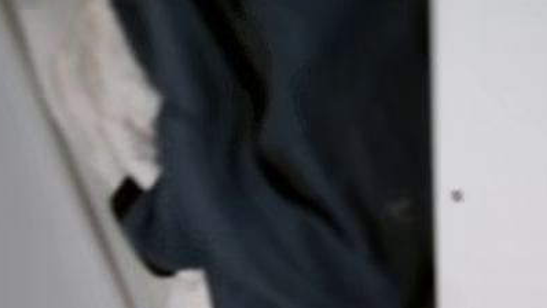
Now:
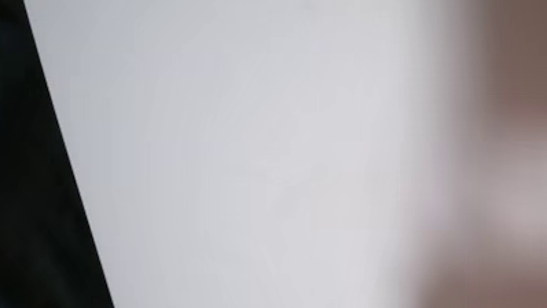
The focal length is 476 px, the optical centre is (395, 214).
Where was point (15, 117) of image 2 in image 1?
[361, 20]
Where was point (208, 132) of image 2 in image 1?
out of view
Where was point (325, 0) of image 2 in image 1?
out of view
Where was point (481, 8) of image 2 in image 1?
out of view
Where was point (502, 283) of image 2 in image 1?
out of view
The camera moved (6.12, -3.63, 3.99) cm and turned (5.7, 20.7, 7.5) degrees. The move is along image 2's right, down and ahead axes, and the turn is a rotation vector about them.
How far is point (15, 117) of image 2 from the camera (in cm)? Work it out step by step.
Match in image 1: (361, 20)
Lens distortion: small
Without the rotation = (361, 20) rotated by (-5.7, -20.7, -7.5) degrees = (155, 74)
Shift in x = 155 - 15 = 140 px
Pixels from centre = 155 - 395 = -240 px
Depth = (focal length * move right - pixels from centre * move ahead) / shift = (476 * 6.12 - (-240) * 3.99) / 140 = (2913.12 - (-957.6)) / 140 = 3870.72 / 140 = 27.6 cm
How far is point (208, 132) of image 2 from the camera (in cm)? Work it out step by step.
Match in image 1: out of view, so can't triangulate
Depth by eye ≈ 15.5 cm
